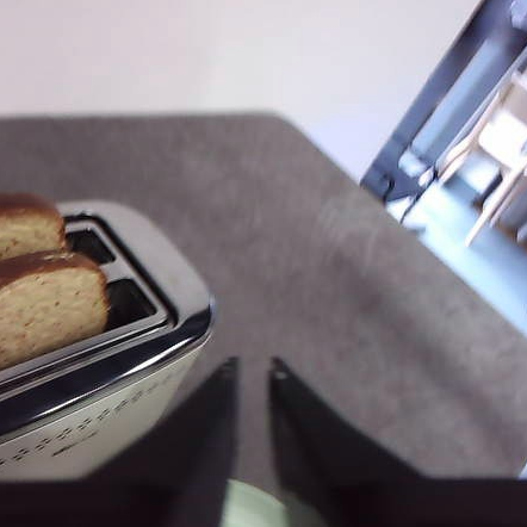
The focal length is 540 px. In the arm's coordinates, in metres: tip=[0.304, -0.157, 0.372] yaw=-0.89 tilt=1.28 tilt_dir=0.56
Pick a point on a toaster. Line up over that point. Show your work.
Toaster: pixel (49, 417)
Spot straight below the gripper: below the picture
Offset right in the picture ≈ -0.047 m
Offset up in the picture ≈ 0.106 m
Picture right, in the arm's axes = (cos(yaw), sin(yaw)) = (cos(-0.89), sin(-0.89)) = (0.629, -0.777)
Picture up, in the arm's axes = (-sin(yaw), cos(yaw)) = (0.777, 0.629)
Move = offset right × picture right + offset up × picture up = -0.047 × (0.629, -0.777) + 0.106 × (0.777, 0.629) = (0.053, 0.103) m
Goal = tip + move = (0.304, -0.157) + (0.053, 0.103) = (0.357, -0.054) m
Distance to move = √(0.053² + 0.103²) = 0.116 m
Lined up to begin with (within 0.02 m)? 0.116 ≥ 0.02, so no
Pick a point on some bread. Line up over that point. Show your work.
Bread: pixel (18, 308)
Spot straight below the gripper: below the picture
Offset right in the picture ≈ -0.080 m
Offset up in the picture ≈ 0.142 m
Picture right, in the arm's axes = (cos(yaw), sin(yaw)) = (cos(-0.89), sin(-0.89)) = (0.629, -0.777)
Picture up, in the arm's axes = (-sin(yaw), cos(yaw)) = (0.777, 0.629)
Move = offset right × picture right + offset up × picture up = -0.080 × (0.629, -0.777) + 0.142 × (0.777, 0.629) = (0.060, 0.151) m
Goal = tip + move = (0.304, -0.157) + (0.060, 0.151) = (0.364, -0.006) m
Distance to move = √(0.060² + 0.151²) = 0.162 m
Lined up to begin with (within 0.02 m)? 0.162 ≥ 0.02, so no
